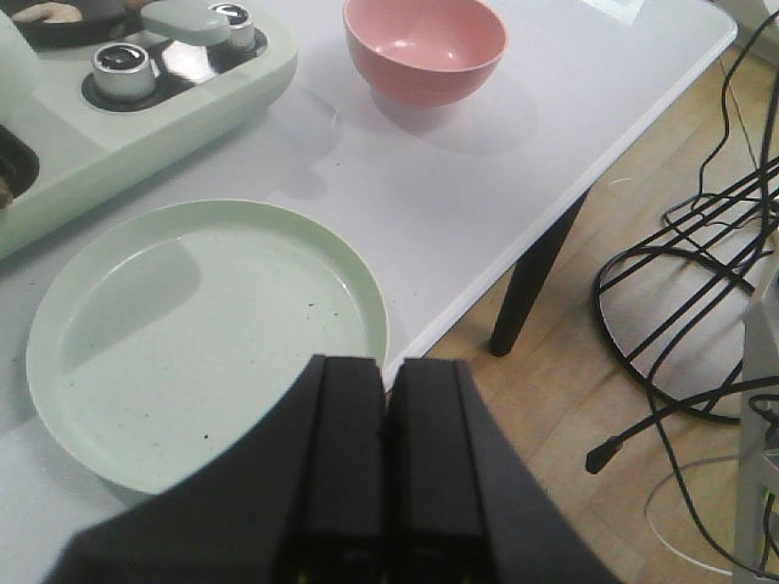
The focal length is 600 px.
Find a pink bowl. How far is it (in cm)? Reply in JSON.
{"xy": [426, 51], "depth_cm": 53.5}
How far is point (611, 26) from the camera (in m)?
0.650
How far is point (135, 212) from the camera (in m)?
0.391
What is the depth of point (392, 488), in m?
0.087
